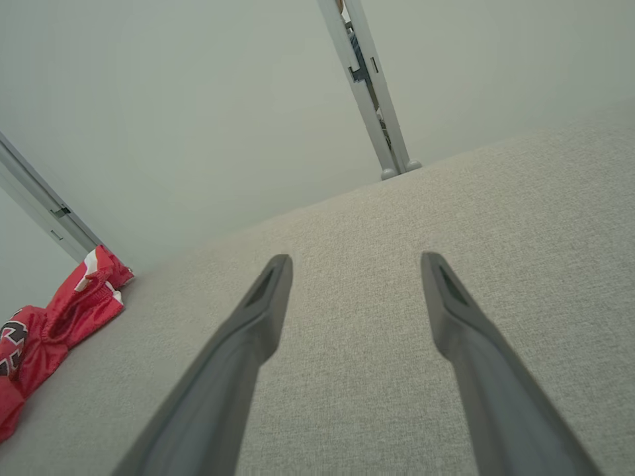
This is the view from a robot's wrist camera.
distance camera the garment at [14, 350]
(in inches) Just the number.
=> 17
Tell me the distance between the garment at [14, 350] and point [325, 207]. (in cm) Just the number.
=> 46
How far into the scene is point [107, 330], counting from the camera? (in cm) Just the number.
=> 50
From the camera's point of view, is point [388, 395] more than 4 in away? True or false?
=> true
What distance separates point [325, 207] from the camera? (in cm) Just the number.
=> 51
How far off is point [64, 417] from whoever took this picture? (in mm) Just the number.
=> 374
